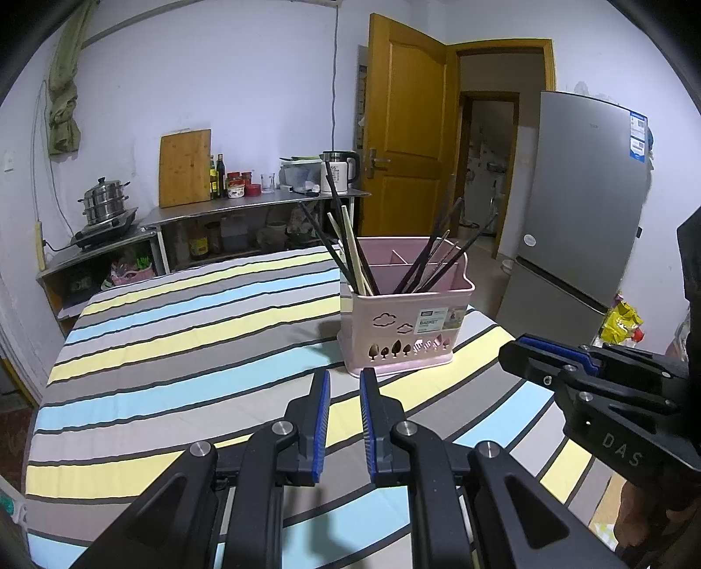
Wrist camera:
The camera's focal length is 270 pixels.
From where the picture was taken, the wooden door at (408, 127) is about 1.4 m away.
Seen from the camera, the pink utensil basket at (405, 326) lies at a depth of 0.3 m.
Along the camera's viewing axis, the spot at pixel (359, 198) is 1.5 m out.
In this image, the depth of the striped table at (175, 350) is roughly 0.3 m.
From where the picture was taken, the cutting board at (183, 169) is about 1.2 m away.
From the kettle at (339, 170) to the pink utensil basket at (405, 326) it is 1.2 m.
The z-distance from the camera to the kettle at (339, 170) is 1.2 m.
